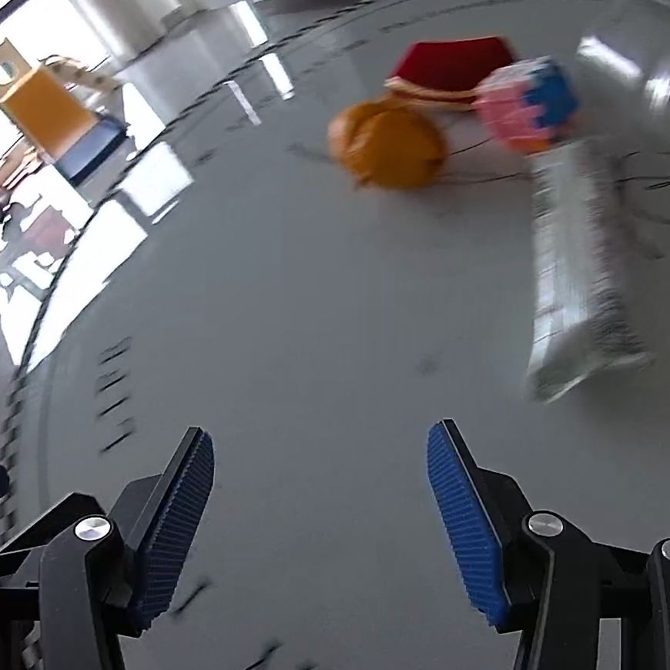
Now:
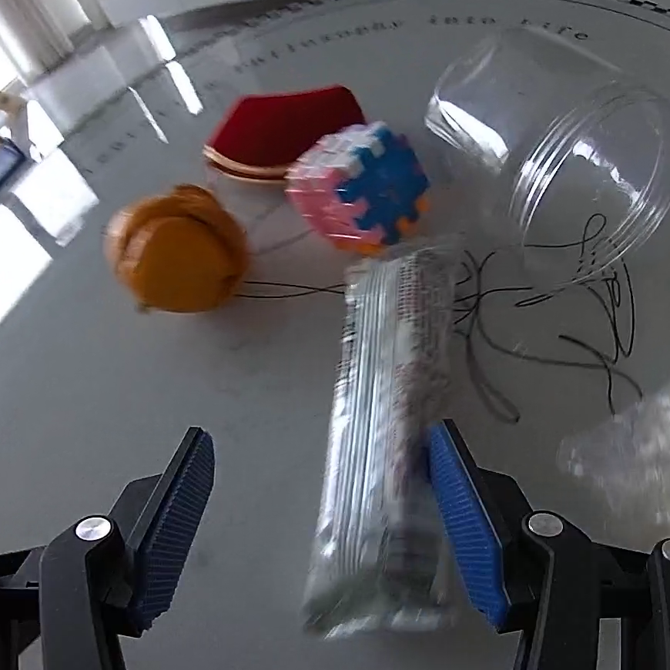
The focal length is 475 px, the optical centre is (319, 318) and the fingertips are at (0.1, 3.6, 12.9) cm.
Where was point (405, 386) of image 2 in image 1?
[595, 211]
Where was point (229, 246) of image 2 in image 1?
[437, 137]
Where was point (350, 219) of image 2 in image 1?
[531, 120]
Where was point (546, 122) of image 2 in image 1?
[664, 55]
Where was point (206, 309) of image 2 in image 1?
[414, 187]
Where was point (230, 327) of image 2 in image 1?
[433, 202]
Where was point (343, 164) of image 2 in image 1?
[526, 79]
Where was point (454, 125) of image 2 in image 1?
[600, 56]
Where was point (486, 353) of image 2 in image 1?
[631, 218]
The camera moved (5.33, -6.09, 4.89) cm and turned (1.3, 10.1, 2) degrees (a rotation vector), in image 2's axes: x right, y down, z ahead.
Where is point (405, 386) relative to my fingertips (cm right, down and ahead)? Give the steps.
Match in image 1: (595, 211)
Lens distortion: too large to triangulate
Depth: about 13.2 cm
Right of the camera = (x - centre x) * depth / focal length = (405 - 319) * 13.2 / 475 = 2.4 cm
Down from the camera = (y - centre y) * depth / focal length = (386 - 318) * 13.2 / 475 = 1.9 cm
From the fingertips = (right, down, depth) - fingertips = (2.4, 1.9, 13.2) - (0.1, 3.6, 12.9) = (2.3, -1.7, 0.3) cm
Would closing now pinch that exact spot? maybe
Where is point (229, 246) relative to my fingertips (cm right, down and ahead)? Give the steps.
Match in image 1: (437, 137)
Lens distortion: too large to triangulate
Depth: about 18.6 cm
Right of the camera = (x - centre x) * depth / focal length = (229 - 319) * 18.6 / 475 = -3.5 cm
Down from the camera = (y - centre y) * depth / focal length = (246 - 318) * 18.6 / 475 = -2.8 cm
From the fingertips = (right, down, depth) - fingertips = (-3.5, -2.8, 18.6) - (0.1, 3.6, 12.9) = (-3.6, -6.4, 5.7) cm
Would closing now pinch that exact spot? no
